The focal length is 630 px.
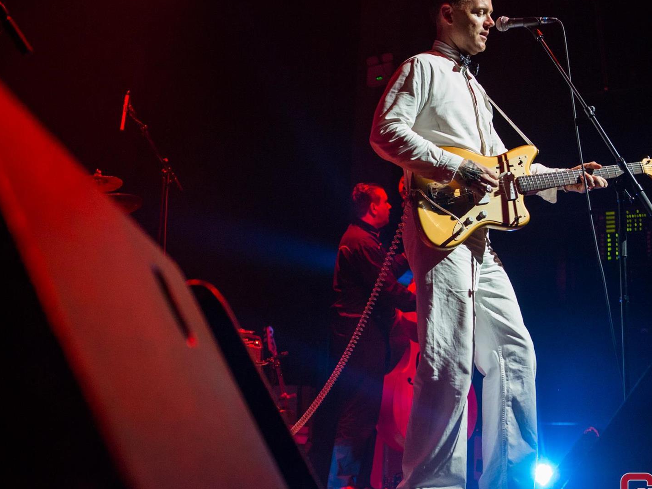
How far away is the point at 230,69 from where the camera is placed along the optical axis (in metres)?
6.64

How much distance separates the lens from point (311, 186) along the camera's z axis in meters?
6.32

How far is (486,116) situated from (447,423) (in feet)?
4.70

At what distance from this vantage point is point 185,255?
21.3ft

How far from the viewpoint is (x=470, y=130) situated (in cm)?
284

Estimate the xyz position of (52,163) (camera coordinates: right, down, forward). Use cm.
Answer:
(-25, -7, 57)

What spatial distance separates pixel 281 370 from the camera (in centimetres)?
608

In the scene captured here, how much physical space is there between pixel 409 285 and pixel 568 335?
4.04 feet

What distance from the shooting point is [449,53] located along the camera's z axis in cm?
295

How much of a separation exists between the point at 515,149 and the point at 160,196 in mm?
4475

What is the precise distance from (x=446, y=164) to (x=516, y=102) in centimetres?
328

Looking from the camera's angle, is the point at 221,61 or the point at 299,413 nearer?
the point at 299,413

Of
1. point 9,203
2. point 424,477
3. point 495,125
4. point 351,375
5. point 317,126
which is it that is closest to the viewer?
point 9,203

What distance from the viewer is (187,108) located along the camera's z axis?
258 inches

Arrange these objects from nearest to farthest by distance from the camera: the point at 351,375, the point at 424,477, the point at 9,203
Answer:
the point at 9,203
the point at 424,477
the point at 351,375

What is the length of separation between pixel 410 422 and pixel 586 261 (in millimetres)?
2855

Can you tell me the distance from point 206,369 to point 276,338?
5532 mm

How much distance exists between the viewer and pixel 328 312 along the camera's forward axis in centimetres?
599

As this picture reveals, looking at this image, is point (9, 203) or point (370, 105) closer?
point (9, 203)

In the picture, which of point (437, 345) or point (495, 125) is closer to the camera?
point (437, 345)

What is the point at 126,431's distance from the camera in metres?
0.44

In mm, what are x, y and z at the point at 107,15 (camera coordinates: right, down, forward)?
(-2031, -2119, 5852)

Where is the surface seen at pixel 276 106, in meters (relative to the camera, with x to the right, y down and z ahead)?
(-0.52, -1.44, 6.60)
